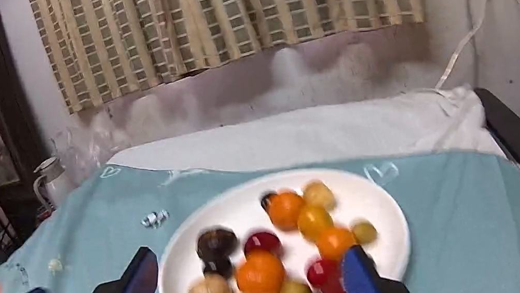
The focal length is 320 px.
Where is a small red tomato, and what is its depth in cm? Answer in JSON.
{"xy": [263, 241], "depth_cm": 31.4}
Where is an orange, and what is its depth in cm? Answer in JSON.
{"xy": [260, 276], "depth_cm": 27.3}
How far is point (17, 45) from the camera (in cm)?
123.9
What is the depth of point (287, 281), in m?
0.274
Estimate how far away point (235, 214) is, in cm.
41.0
